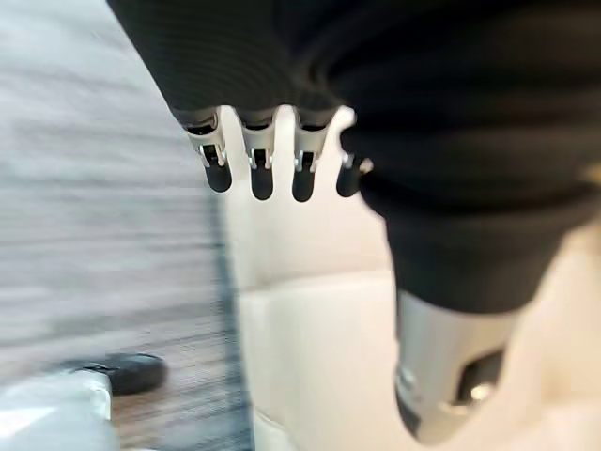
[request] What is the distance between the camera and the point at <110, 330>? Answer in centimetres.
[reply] 50.1 cm
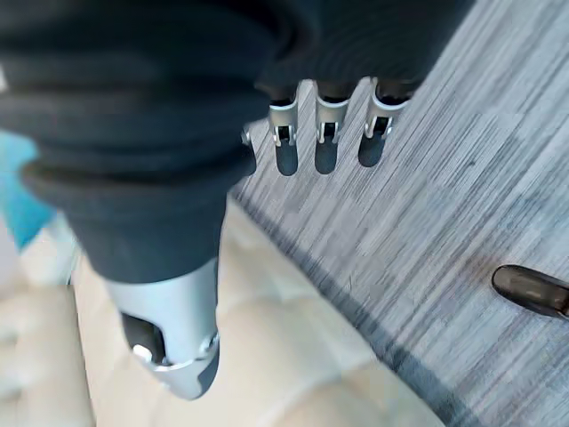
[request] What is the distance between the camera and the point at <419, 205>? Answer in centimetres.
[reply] 62.2 cm
